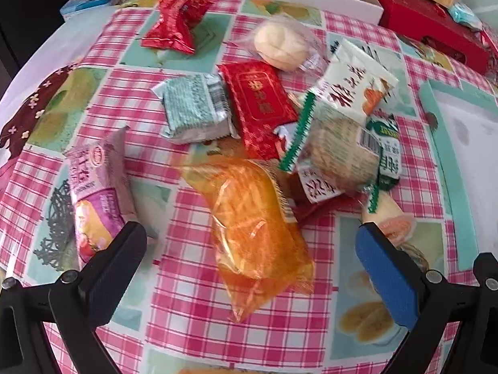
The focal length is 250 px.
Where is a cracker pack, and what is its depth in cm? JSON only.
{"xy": [343, 150], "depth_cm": 16.2}
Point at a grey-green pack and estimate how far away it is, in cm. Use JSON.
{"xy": [193, 108], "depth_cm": 19.7}
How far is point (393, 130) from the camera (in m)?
0.206
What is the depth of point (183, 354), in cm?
12.3
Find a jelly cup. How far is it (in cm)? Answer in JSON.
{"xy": [389, 223], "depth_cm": 14.7}
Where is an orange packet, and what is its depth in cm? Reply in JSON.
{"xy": [254, 222], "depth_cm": 13.2}
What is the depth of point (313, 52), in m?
0.225
